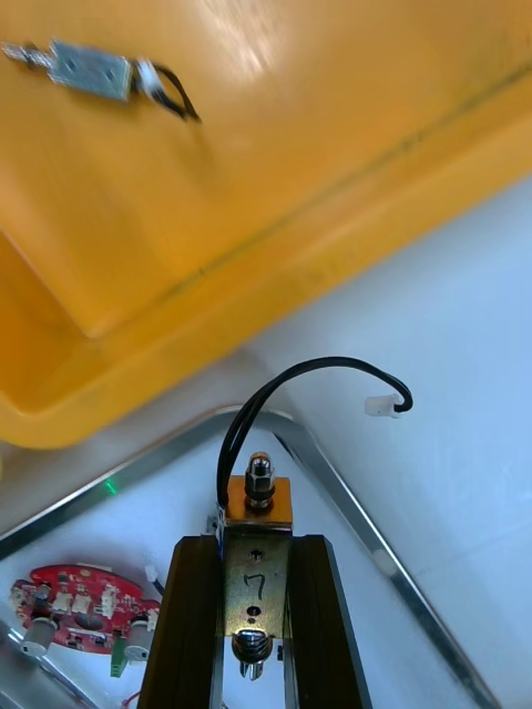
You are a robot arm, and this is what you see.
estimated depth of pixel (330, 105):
7 in
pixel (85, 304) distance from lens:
8 in
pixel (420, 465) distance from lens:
10 in
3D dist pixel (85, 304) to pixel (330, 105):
6 in
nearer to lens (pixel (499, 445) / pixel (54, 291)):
pixel (54, 291)
